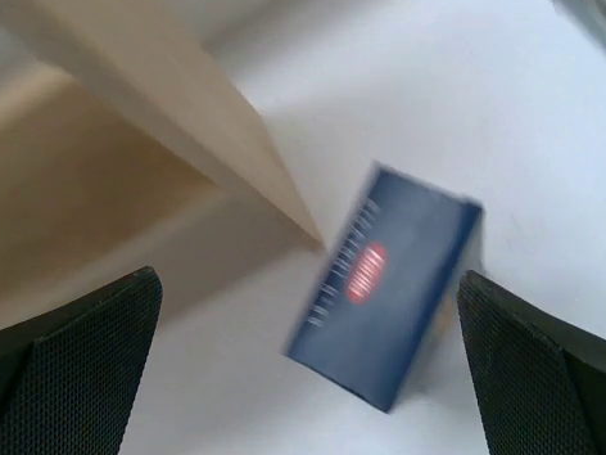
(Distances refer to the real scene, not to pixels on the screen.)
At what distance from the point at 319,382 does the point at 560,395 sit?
416 millimetres

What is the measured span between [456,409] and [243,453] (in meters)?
0.208

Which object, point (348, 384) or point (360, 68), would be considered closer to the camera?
point (348, 384)

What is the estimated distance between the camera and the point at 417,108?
20.11 inches

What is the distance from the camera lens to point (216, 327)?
20.67 inches

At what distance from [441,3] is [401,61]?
0.077m

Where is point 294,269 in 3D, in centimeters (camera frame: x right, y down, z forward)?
(-0.8, 4.2, 51.3)

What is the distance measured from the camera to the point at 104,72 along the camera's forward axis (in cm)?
22.5

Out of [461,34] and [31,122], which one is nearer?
[31,122]

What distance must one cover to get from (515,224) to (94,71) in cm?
37.7

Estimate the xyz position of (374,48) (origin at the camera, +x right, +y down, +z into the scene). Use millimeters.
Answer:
(78, -194, 541)

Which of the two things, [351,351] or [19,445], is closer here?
[19,445]

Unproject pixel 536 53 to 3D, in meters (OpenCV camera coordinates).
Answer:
(0.231, -0.173, 0.484)

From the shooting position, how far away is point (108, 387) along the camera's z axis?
4.69 inches

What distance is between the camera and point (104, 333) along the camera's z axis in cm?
11.6

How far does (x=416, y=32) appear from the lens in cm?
52.9

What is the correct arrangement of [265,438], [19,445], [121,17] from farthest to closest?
1. [265,438]
2. [121,17]
3. [19,445]

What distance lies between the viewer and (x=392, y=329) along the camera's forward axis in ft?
0.917

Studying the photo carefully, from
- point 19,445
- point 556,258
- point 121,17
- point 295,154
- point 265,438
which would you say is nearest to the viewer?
point 19,445

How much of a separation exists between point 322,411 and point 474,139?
30.0cm

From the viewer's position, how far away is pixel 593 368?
3.03 inches

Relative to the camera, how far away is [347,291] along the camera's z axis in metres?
0.292

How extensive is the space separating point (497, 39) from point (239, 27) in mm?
285
